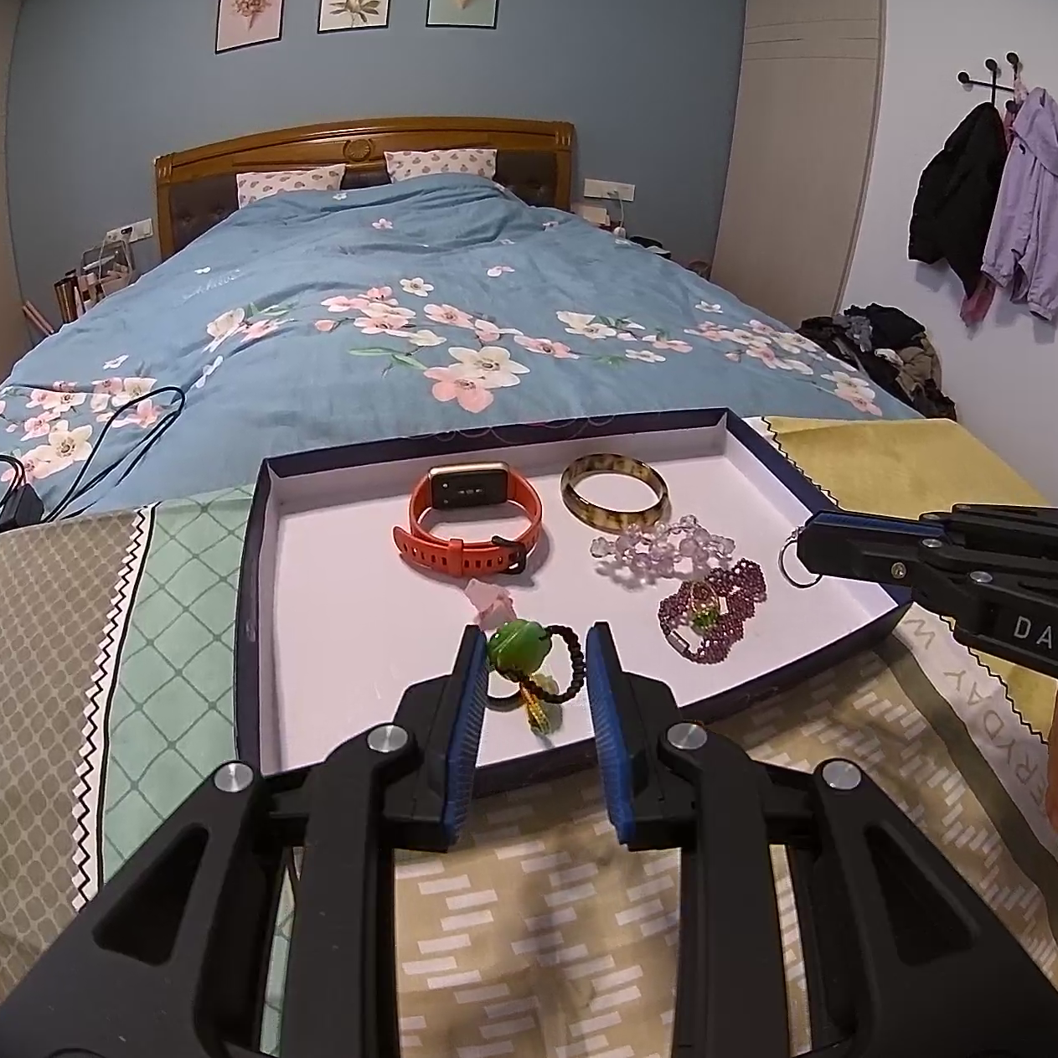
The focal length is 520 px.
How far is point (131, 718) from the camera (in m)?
0.154
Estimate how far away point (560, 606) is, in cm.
23.1
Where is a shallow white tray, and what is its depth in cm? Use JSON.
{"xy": [340, 625], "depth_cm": 21.1}
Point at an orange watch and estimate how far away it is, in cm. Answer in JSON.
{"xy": [456, 485], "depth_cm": 26.6}
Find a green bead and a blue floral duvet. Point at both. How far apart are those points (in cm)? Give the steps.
Green bead: pixel (521, 643), depth ≈ 12.0 cm
Blue floral duvet: pixel (433, 303), depth ≈ 77.8 cm
Offset in the image plane ≈ 39.7 cm
Depth offset = 77.8 - 12.0 = 65.8 cm
Distance = √(offset in the image plane² + depth offset²) = √(39.7² + 65.8²) = 76.8 cm
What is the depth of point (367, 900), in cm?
4.7
